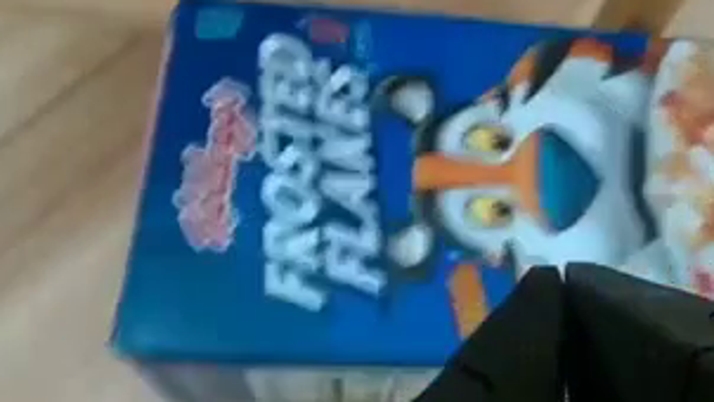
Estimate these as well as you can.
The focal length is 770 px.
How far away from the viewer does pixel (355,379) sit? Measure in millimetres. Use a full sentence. Seen from the camera, pixel (355,379) lies at a depth of 132 millimetres.
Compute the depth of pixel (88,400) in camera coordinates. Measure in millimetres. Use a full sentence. Pixel (88,400) has a depth from the camera of 164 millimetres.
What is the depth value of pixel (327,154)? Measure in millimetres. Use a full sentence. In this image, the depth of pixel (327,154) is roughly 141 millimetres.
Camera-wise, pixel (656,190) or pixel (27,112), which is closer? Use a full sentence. Pixel (656,190) and pixel (27,112) differ in depth, and the closer of them is pixel (656,190).
